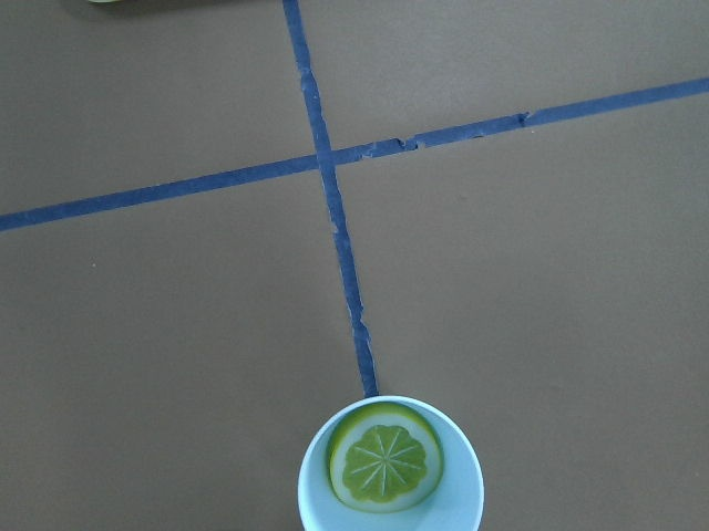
### distance camera the point at (377,295)
No need to be exact. Tell me briefly.
It's 0.31 m away.

### Estimate depth: the point at (284,506). No need to be exact. Tell me briefly.
I'd estimate 0.29 m.

### distance from camera to the point at (165,111)? No need to be exact. Tell me briefly.
It's 0.33 m away.

